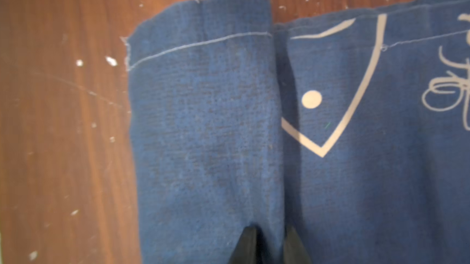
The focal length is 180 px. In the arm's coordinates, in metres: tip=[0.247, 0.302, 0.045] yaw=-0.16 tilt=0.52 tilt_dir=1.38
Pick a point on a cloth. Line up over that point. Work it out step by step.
Cloth: pixel (334, 123)
Spot straight below the gripper: (266, 238)
Gap right in the image ~ 0.042 m
Gap up in the image ~ 0.056 m
Image right, in the arm's axes = (cos(yaw), sin(yaw)) = (cos(-0.16), sin(-0.16)) = (0.987, -0.159)
Image up, in the arm's axes = (-sin(yaw), cos(yaw)) = (0.159, 0.987)
Move = gap right * image right + gap up * image up = 0.042 * (0.987, -0.159) + 0.056 * (0.159, 0.987) = (0.050, 0.049) m
Target = tip + move = (0.247, 0.302) + (0.050, 0.049) = (0.297, 0.351) m
Distance to move = sqrt(0.050**2 + 0.049**2) = 0.070 m
Lined up before moving (within 0.02 m)? 0.070 >= 0.02, so no
